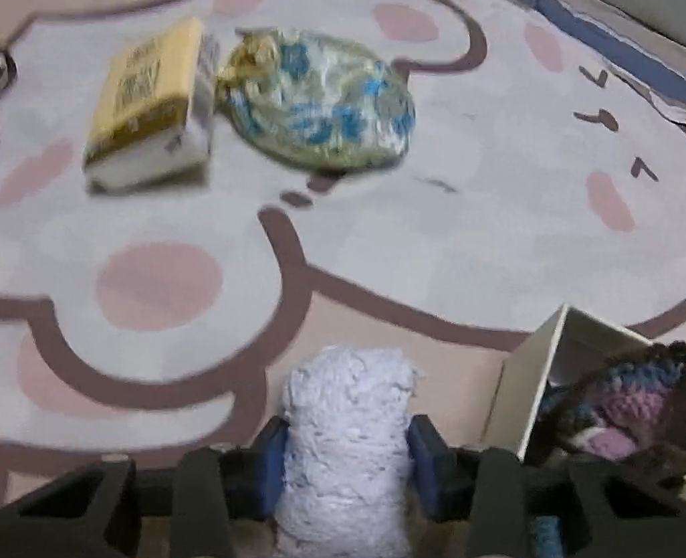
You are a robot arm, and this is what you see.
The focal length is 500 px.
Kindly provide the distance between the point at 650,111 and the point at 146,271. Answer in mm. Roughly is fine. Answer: 359
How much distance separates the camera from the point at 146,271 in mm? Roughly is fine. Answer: 190
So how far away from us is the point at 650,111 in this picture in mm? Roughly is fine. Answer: 311
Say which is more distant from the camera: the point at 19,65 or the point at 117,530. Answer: point at 19,65
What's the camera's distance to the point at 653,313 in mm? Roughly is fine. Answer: 226
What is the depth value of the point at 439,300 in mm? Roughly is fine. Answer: 210
